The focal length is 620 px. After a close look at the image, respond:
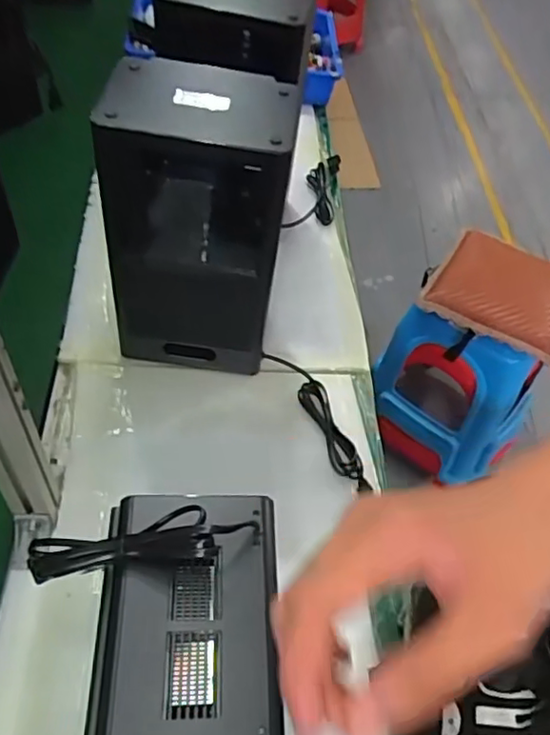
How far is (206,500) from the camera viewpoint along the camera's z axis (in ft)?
1.754

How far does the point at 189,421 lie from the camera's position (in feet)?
2.685

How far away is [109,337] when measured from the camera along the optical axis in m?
0.867

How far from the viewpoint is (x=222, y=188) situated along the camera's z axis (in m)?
0.631

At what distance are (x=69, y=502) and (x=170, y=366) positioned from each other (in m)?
0.224

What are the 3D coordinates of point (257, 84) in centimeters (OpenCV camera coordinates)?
(-1.9, -30.0, 65.8)

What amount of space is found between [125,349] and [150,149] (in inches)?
12.57

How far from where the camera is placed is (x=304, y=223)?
3.445ft

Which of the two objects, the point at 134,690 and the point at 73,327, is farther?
the point at 73,327

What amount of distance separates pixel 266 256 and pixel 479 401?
834mm

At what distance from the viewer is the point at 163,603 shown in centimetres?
47.5

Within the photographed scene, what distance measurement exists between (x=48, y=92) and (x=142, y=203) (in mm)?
672

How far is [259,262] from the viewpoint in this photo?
707mm

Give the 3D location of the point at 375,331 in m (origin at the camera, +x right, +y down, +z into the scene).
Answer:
(0.357, -0.127, 2.201)

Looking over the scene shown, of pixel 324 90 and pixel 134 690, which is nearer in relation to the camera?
pixel 134 690

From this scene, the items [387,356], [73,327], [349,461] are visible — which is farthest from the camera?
[387,356]

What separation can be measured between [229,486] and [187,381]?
0.542 ft

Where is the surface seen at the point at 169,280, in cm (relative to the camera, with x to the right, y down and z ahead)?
(-12.3, -10.2, 73.2)

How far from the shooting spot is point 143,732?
0.430 metres

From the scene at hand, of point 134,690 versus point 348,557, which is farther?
point 134,690

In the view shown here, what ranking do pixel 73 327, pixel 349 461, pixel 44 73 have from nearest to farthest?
pixel 349 461
pixel 73 327
pixel 44 73

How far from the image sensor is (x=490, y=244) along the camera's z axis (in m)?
1.371

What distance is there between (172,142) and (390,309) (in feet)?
5.380
